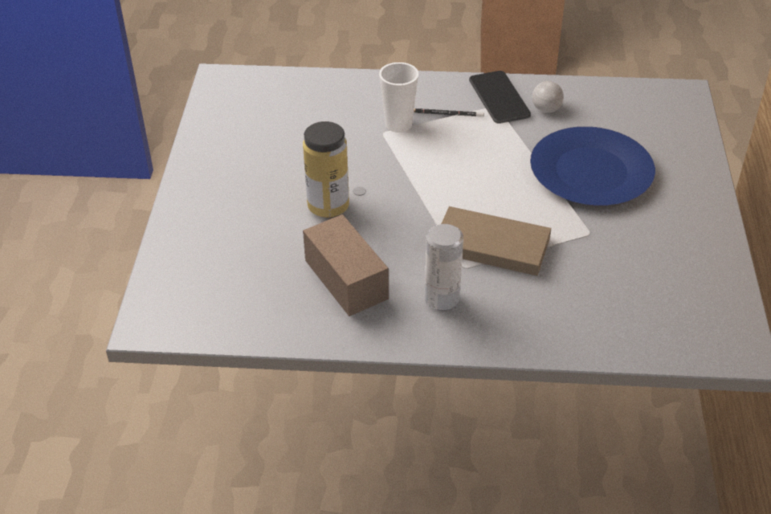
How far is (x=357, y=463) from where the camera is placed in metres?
2.376

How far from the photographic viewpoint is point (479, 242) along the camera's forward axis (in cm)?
171.6

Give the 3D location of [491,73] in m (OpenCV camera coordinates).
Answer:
(0.198, -0.345, 2.069)

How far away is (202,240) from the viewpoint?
5.776 feet

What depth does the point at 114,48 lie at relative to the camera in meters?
2.761

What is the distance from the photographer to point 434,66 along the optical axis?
344.7 centimetres

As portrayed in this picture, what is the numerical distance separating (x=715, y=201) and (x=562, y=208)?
256 mm

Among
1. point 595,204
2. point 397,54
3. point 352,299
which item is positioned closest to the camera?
point 352,299

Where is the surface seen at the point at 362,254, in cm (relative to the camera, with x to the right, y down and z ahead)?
(-3.4, -0.4, 163.9)

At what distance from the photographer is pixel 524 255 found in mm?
1694

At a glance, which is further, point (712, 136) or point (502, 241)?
point (712, 136)

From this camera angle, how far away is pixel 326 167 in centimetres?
171.7

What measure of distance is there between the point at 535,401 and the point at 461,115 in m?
0.798

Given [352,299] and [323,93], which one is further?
[323,93]

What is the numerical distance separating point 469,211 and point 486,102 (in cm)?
31.9

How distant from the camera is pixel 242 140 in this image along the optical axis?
194.4 centimetres

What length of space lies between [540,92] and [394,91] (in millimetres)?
271
